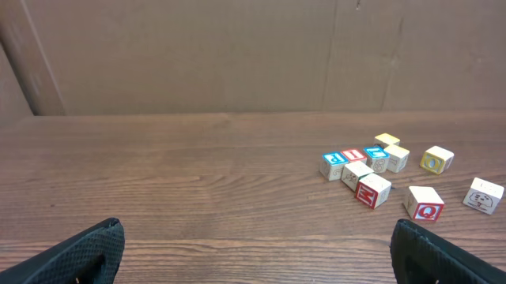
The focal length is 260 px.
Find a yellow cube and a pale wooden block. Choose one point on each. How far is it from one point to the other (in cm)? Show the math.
Yellow cube: pixel (438, 157), depth ≈ 39.2 cm
Pale wooden block: pixel (373, 186), depth ≈ 33.1 cm
Difference across the image ≈ 13.4 cm
Depth difference = 39.2 - 33.1 = 6.1 cm
Distance = √(difference across the image² + depth difference²) = √(13.4² + 6.1²) = 14.7 cm
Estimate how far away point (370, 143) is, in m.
0.487
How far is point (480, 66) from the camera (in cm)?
58.0
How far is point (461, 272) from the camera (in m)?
0.060
